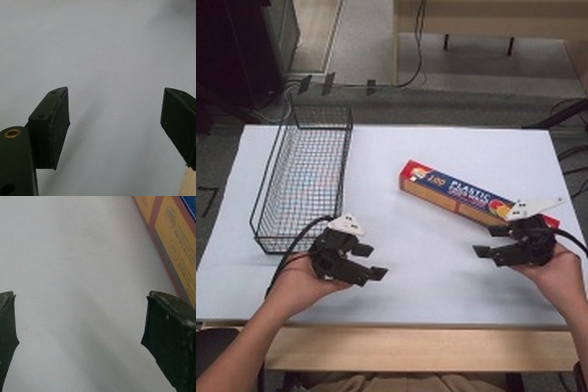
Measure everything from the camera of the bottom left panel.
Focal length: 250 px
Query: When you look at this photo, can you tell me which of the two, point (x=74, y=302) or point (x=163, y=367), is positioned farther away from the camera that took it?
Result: Point (x=74, y=302).
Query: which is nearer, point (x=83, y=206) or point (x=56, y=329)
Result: Point (x=56, y=329).
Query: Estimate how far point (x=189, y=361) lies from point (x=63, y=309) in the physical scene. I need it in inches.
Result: 4.0 in.
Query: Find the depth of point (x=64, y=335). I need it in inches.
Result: 6.2 in.
